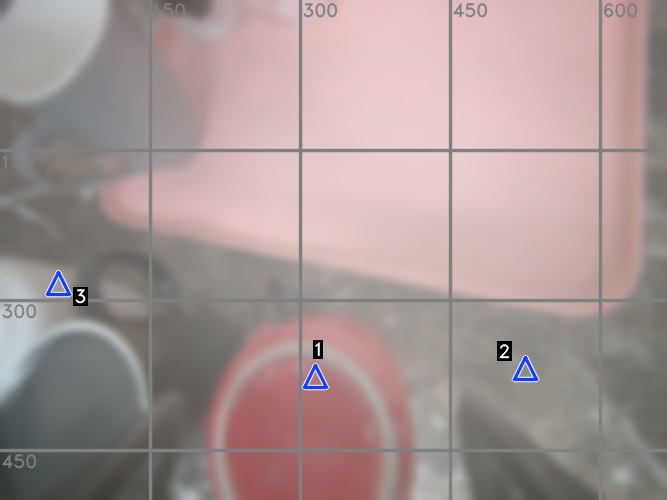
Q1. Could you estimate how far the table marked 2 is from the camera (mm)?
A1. I'd estimate 172 millimetres.

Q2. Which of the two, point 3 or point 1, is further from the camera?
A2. Farther: point 3

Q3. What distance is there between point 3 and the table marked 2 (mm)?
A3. About 276 millimetres apart.

